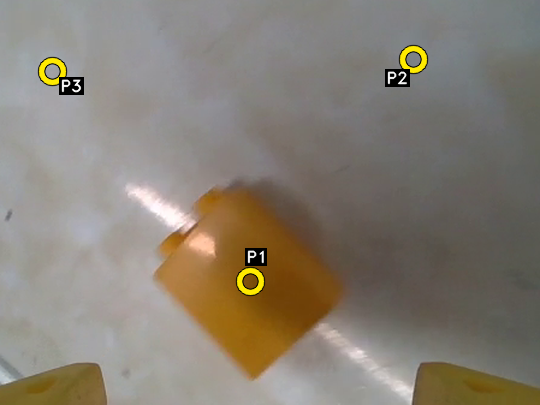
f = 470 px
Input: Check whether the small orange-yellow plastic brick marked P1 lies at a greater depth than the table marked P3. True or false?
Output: False
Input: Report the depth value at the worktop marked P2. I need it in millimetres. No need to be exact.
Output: 115
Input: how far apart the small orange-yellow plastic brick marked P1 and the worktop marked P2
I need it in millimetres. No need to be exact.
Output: 67
